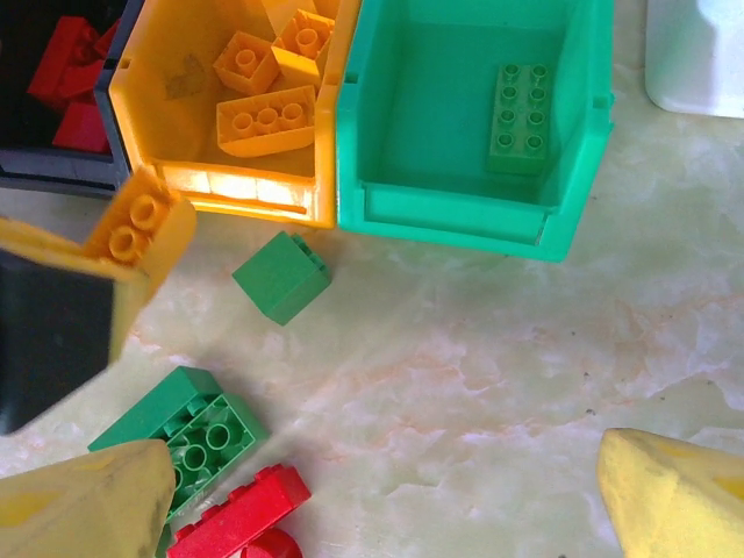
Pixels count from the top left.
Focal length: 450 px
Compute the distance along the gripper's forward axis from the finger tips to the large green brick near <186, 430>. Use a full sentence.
Ignoring sideways offset, the large green brick near <186, 430> is ahead of the fingertips along the gripper's pointing direction by 11.4 cm.
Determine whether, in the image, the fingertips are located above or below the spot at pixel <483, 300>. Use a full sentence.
The fingertips appear below the spot at pixel <483, 300> in the image.
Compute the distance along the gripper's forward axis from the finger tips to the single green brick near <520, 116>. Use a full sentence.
Ignoring sideways offset, the single green brick near <520, 116> is ahead of the fingertips along the gripper's pointing direction by 20.9 cm.
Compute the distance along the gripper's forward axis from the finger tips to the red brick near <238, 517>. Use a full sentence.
Ignoring sideways offset, the red brick near <238, 517> is ahead of the fingertips along the gripper's pointing direction by 7.8 cm.
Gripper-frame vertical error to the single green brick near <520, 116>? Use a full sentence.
In the end effector's frame, the vertical correction needed to align with the single green brick near <520, 116> is 4.8 cm up.
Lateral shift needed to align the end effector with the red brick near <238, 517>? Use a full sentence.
Lining my fingers up with the red brick near <238, 517> takes a sideways move of 6.7 cm to the left.
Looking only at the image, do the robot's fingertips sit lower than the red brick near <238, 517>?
No.
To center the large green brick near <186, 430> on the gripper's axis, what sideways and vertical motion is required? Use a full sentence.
To center the large green brick near <186, 430> on the tool axis, the gripper moves 10.2 cm to the left and 10.1 cm down.
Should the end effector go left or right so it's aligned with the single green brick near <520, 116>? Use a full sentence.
To reach the single green brick near <520, 116>, the hand has to go right.
